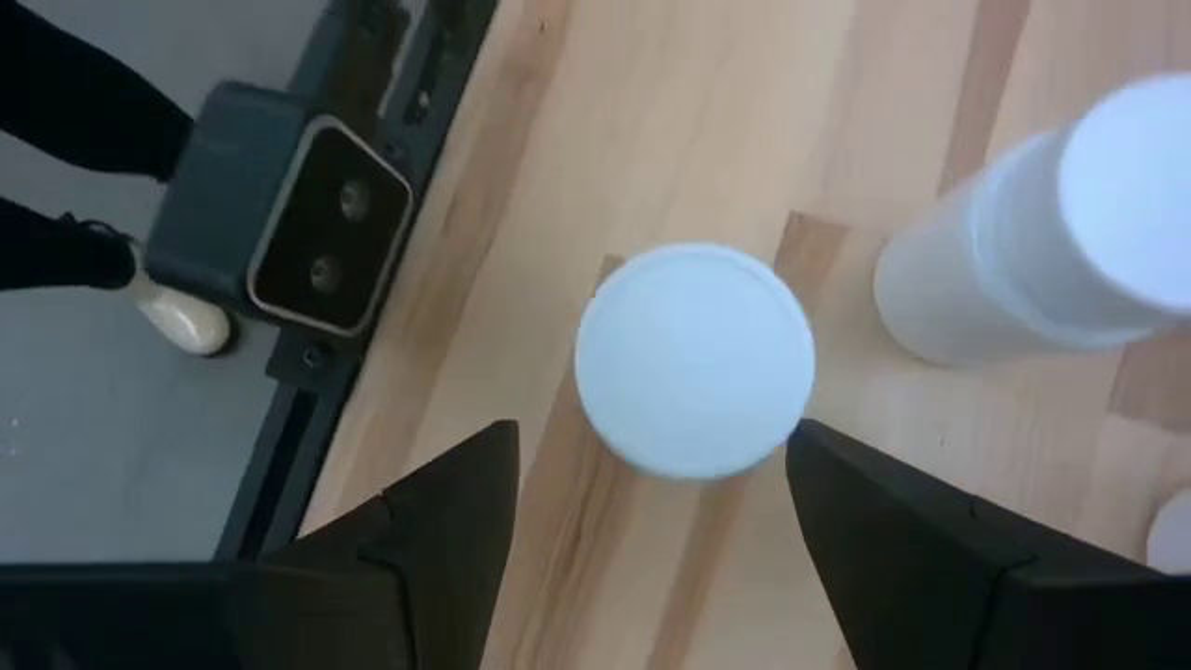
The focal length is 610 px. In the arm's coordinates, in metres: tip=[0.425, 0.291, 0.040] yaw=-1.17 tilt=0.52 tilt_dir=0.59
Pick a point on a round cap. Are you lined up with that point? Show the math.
Round cap: at (696, 343)
Going straight down, the gripper lands at: (655, 440)
Offset right in the picture ≈ 0.006 m
Offset up in the picture ≈ 0.015 m
Picture right, in the arm's axes = (cos(yaw), sin(yaw)) = (cos(-1.17), sin(-1.17)) = (0.390, -0.921)
Picture up, in the arm's axes = (-sin(yaw), cos(yaw)) = (0.921, 0.390)
Move = offset right · picture right + offset up · picture up = 0.006 · (0.390, -0.921) + 0.015 · (0.921, 0.390) = (0.016, 0.000) m
New position = tip + move = (0.425, 0.291) + (0.016, 0.000) = (0.441, 0.291) m
Distance to move = √(0.016² + 0.000²) = 0.016 m
Lined up (within 0.02 m)? 0.016 < 0.02, so yes
